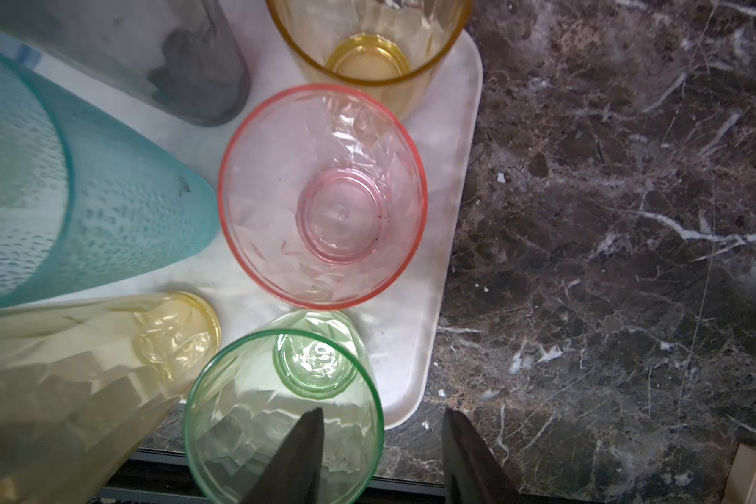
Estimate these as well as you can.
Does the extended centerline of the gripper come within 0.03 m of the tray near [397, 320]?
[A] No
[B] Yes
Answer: A
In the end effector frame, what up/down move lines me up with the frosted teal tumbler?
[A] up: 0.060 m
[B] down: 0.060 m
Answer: A
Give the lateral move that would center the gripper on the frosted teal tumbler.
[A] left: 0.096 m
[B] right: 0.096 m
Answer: A
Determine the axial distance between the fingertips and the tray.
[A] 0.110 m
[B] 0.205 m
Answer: A
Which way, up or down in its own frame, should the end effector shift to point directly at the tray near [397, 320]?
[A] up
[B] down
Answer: B
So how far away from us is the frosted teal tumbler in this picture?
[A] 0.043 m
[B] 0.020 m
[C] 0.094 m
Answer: C
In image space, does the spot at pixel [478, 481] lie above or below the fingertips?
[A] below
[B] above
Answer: A
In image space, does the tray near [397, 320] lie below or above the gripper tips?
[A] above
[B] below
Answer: A
